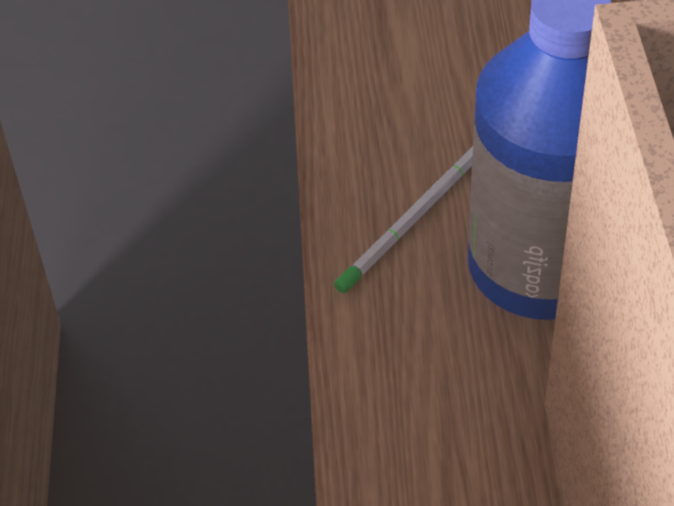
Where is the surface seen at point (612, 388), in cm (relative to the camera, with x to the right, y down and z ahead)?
(9.0, 4.4, 48.5)

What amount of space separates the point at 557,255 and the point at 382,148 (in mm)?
136

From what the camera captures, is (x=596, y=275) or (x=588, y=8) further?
(x=588, y=8)

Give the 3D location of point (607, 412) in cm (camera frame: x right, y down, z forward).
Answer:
(9.0, 5.3, 49.7)

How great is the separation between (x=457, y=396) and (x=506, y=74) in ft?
0.460

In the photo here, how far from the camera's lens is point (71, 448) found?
1.571 meters

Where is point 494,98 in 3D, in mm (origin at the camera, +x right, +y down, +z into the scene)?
(62, -61, 586)

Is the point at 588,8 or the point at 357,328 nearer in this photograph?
the point at 588,8

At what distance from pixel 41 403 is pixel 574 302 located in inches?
42.48

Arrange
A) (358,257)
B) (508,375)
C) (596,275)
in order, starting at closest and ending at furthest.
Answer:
(596,275) → (508,375) → (358,257)

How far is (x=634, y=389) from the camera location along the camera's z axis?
453 mm

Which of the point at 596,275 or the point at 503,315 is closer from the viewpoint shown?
the point at 596,275

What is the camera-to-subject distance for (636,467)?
461mm

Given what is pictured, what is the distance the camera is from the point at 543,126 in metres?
0.574

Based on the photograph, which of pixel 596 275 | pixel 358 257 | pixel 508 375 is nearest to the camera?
pixel 596 275

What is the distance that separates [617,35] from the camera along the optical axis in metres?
0.449

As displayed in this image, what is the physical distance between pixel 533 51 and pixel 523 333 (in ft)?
0.451

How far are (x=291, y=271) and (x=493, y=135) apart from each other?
113.2 centimetres

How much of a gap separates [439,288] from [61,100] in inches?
51.76

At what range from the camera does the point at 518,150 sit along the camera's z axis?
1.907 ft

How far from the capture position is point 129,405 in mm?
1603

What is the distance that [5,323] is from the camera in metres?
1.390

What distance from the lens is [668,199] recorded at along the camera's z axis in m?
0.407
